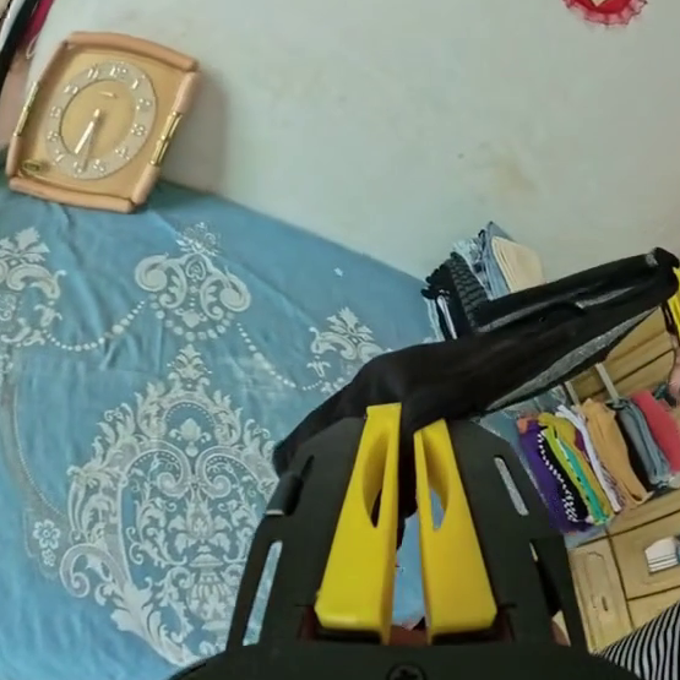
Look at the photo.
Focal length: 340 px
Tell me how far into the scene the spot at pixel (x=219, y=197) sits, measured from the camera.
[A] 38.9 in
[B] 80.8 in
[A] 38.9 in
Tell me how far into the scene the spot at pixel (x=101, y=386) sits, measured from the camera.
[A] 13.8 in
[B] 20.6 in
[B] 20.6 in
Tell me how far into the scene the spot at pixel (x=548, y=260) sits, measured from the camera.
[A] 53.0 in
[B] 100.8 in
[A] 53.0 in
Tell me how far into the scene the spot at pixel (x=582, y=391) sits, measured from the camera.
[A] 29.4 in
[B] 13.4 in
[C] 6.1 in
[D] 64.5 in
[D] 64.5 in
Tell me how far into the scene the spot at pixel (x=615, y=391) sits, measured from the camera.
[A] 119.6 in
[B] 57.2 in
[B] 57.2 in
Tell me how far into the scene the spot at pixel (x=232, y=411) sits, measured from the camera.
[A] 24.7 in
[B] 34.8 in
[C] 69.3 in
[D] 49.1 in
[A] 24.7 in
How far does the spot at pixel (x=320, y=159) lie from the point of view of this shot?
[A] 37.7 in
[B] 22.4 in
[A] 37.7 in
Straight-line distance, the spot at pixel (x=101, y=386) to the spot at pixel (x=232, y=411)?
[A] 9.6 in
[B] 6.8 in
[A] 9.6 in
